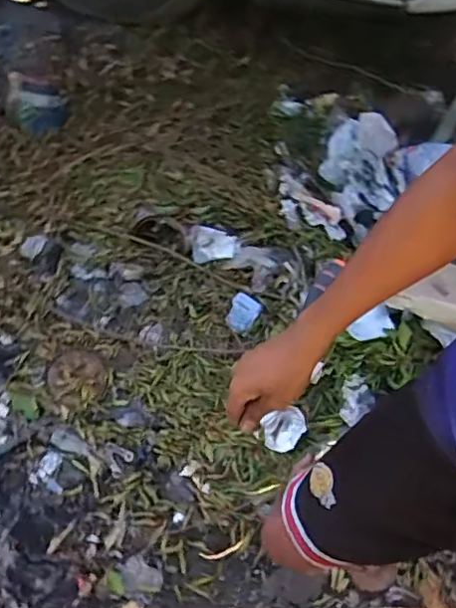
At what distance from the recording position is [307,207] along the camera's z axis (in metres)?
1.635

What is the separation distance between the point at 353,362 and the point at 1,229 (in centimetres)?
105.2

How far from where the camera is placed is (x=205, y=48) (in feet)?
6.784

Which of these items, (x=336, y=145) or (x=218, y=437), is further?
(x=336, y=145)

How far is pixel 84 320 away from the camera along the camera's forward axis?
1.521 m

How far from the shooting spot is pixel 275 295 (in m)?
1.517

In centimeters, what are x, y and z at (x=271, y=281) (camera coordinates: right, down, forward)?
(11.6, -6.0, 152.7)

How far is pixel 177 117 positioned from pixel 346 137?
54.8 centimetres

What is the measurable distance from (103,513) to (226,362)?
1.506 feet

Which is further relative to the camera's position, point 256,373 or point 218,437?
point 218,437

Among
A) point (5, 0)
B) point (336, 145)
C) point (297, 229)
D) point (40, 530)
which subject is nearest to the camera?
point (40, 530)

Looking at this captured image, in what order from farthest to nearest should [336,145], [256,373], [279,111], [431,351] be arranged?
[279,111]
[336,145]
[431,351]
[256,373]

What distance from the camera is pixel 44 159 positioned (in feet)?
5.624

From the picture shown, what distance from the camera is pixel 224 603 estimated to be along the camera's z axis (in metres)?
1.214

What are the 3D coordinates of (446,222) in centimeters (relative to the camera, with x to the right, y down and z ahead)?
(17.8, -6.7, 46.8)

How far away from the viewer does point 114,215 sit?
167.2cm

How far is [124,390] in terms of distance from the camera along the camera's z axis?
1442mm

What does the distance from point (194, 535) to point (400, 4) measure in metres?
1.721

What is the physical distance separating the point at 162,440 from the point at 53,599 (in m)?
0.398

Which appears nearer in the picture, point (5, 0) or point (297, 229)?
point (297, 229)

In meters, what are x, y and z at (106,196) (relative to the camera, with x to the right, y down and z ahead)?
(-0.354, -0.314, 1.709)

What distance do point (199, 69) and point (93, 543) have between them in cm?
157.0

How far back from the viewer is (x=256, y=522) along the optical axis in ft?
4.255
